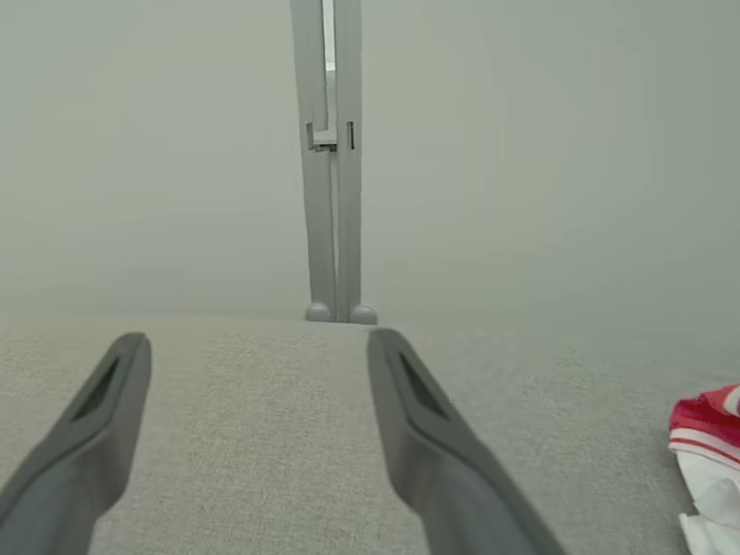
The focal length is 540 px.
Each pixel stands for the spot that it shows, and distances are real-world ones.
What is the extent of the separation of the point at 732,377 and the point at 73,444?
477mm

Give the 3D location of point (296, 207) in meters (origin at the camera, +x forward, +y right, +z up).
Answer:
(0.766, -0.101, 0.098)

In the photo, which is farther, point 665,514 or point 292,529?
point 665,514

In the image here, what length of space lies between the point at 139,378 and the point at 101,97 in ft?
2.519

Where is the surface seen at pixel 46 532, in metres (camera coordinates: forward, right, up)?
(0.061, -0.041, -0.033)

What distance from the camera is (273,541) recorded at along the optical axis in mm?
277

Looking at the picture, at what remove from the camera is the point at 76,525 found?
0.068 metres

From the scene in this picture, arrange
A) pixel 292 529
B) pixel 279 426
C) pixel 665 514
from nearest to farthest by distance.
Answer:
pixel 292 529, pixel 665 514, pixel 279 426

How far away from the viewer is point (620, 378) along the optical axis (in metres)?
0.435

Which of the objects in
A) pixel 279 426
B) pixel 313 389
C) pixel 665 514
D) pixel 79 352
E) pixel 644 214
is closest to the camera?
pixel 665 514

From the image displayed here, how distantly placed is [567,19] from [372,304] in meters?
0.409

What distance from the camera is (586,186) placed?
2.351 ft

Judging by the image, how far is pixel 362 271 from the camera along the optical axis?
798 mm

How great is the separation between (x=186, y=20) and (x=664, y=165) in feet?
1.938

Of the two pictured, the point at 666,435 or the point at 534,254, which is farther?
the point at 534,254

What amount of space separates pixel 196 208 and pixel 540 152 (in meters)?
0.454

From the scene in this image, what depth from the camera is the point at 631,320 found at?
77.8 centimetres

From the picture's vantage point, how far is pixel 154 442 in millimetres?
338

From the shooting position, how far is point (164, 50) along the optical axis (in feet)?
2.279

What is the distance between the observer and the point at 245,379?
0.410m

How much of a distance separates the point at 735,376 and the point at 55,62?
839mm

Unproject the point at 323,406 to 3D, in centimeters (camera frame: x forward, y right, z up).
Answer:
(38.1, -3.2, -9.1)

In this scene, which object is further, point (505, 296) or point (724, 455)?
point (505, 296)
